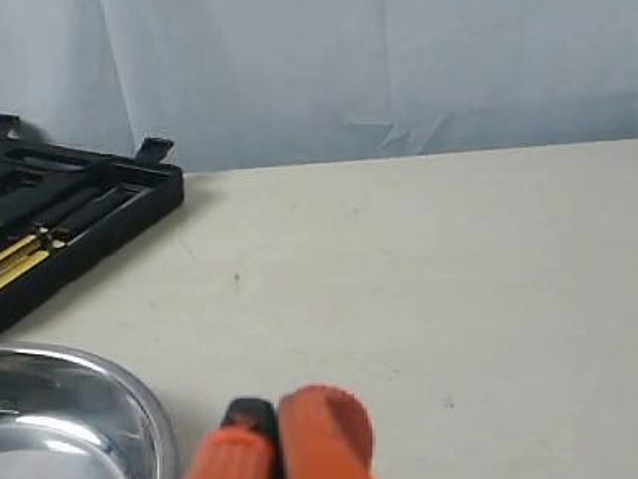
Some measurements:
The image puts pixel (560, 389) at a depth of 42.3 cm.
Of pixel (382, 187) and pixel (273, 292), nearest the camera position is pixel (273, 292).
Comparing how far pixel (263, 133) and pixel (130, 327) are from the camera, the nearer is pixel (130, 327).
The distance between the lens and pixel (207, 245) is 59.6 cm.
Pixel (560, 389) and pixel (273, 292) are 19.1 cm apart.
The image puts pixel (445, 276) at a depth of 52.6 cm.
